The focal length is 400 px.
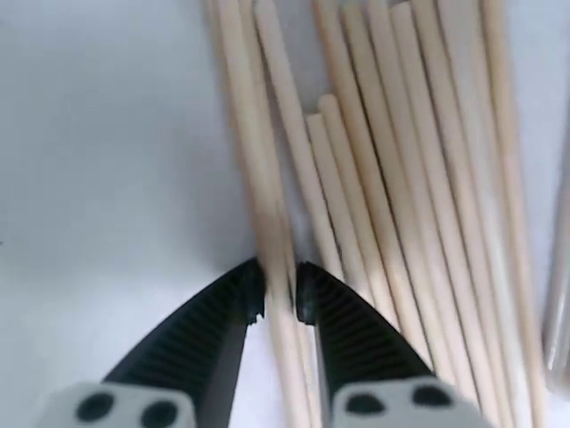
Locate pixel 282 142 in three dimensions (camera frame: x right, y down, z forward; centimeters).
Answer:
(-0.3, -2.0, 11.3)

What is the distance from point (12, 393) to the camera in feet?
0.395

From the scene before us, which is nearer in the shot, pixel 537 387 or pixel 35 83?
pixel 35 83

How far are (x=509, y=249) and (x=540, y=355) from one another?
41 mm

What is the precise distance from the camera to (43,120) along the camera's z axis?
0.102 metres

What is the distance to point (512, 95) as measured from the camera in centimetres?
11.2

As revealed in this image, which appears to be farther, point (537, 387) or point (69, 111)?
point (537, 387)

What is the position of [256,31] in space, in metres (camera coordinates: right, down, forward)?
(-0.010, -0.047, 0.105)

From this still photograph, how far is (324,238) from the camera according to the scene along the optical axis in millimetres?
118

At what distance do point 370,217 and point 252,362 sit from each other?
59mm

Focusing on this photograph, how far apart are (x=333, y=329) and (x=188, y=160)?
2.29 inches

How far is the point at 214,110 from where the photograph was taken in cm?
10.7

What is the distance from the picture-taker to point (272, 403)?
0.133m

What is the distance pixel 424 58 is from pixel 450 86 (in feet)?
0.034

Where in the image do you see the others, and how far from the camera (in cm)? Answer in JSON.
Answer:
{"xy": [401, 178], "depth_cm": 11.6}

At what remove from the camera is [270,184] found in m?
0.112

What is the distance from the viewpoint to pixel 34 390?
121 mm
